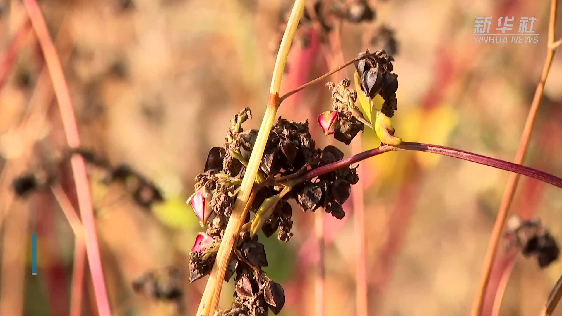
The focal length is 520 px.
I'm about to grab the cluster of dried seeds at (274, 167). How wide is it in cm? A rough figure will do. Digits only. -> 3
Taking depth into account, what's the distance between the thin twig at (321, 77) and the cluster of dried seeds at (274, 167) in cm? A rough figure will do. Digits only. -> 2
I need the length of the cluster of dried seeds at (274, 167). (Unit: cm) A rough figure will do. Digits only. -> 5
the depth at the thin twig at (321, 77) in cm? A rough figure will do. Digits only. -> 9
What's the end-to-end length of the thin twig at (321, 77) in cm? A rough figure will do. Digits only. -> 2
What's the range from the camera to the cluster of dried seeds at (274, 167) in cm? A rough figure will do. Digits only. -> 10
